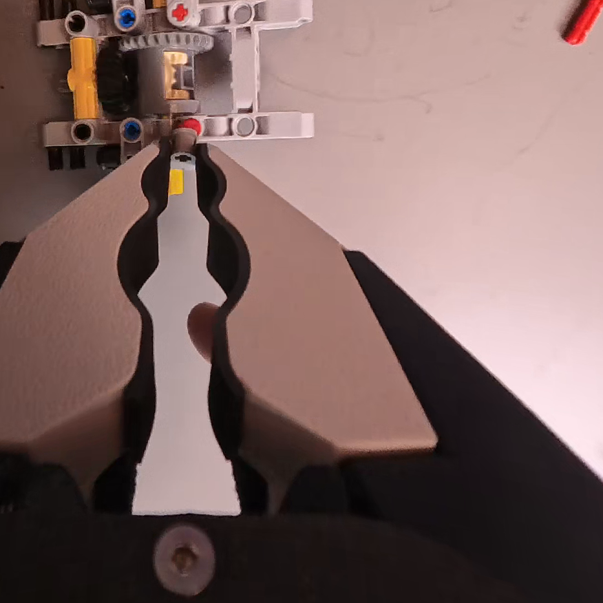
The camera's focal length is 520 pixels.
**Question:** What margin of depth does the spot at pixel column 498, row 126 have over the spot at pixel column 31, row 528?
a. 2.3in
b. 1.6in
c. 3.4in
d. 5.0in
**Answer:** d

**Question:** What margin of depth does the spot at pixel column 583, row 454 have over the spot at pixel column 454, row 39?
a. 2.0in
b. 3.9in
**Answer:** a

**Question:** What distance is the spot at pixel column 541, row 600 from the camera at?
a. 0.5in
b. 1.1in
c. 2.5in
d. 5.5in
**Answer:** c

**Question:** The spot at pixel column 509, row 215 — depth?
a. 4.7in
b. 7.4in
c. 11.7in
**Answer:** b

**Question:** Not the pixel distance, the real one: how far is the spot at pixel column 31, row 528 from the spot at pixel column 509, row 215?
a. 6.8in
b. 14.5in
**Answer:** a

